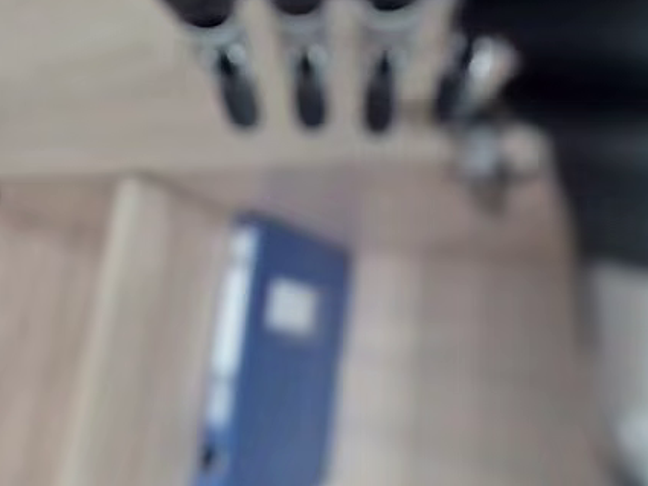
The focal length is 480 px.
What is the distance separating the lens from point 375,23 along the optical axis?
14.6 cm

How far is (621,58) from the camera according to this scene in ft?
0.288

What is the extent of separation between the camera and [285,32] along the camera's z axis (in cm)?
11.9

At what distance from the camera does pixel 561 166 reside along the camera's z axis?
0.112m

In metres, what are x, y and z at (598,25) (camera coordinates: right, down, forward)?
(0.048, -0.038, 0.086)

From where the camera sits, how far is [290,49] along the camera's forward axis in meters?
0.130

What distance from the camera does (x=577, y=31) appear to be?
0.291 feet

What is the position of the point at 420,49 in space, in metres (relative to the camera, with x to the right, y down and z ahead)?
(0.050, -0.098, 0.255)

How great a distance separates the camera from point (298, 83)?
17.7 cm

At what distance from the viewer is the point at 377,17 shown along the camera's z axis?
0.471 ft

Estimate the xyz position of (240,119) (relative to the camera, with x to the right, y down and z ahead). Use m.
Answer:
(-0.030, -0.044, 0.181)

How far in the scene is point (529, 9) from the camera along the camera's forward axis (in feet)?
0.295
